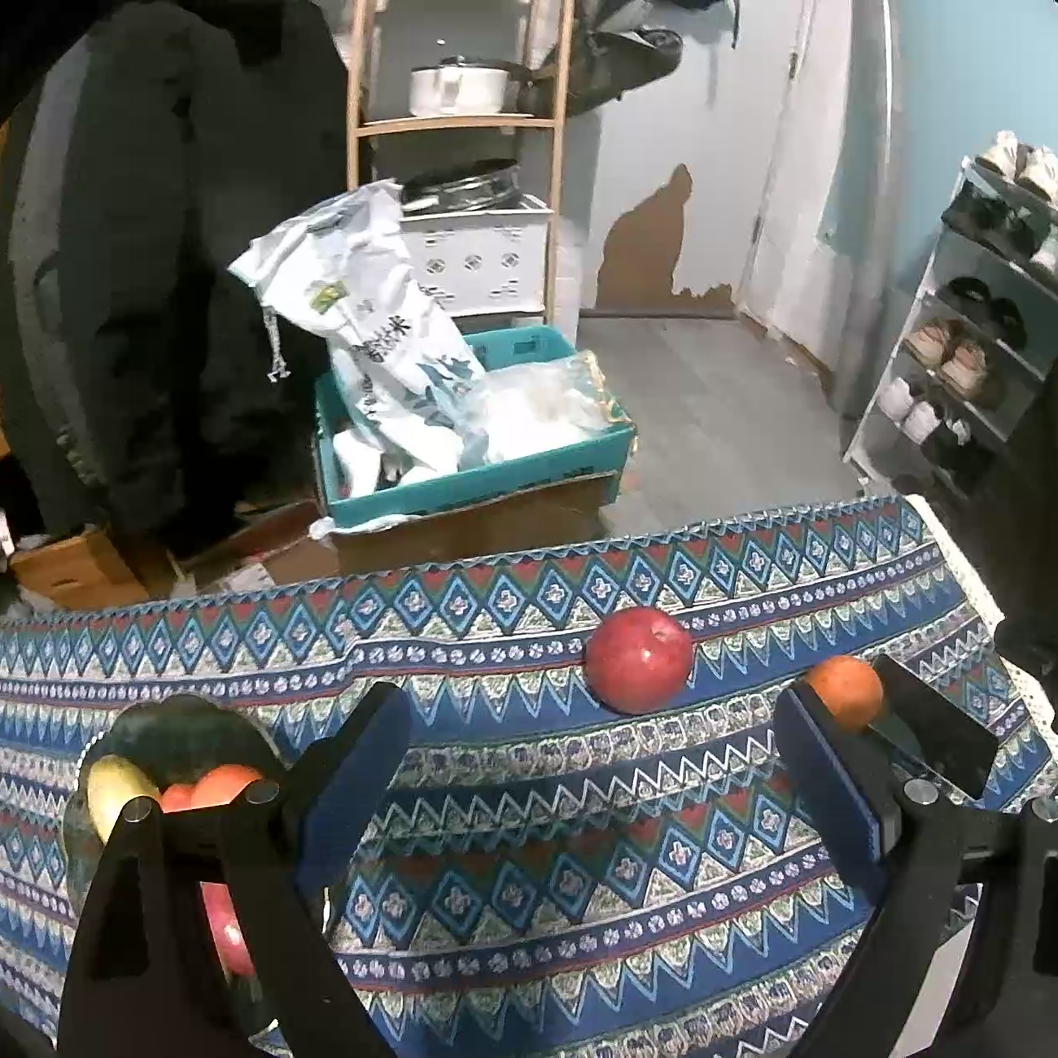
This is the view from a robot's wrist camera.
Q1. Which is further into the scene, the teal box or the red apple near (x=640, y=652)?
A1. teal box

Q2. Would the red apple near (x=640, y=652) go between two walls 4 in apart? (Y/N)
A2. Y

Q3. How far back from the lens is the orange near (x=844, y=681), in inches? Digits only.
A3. 13

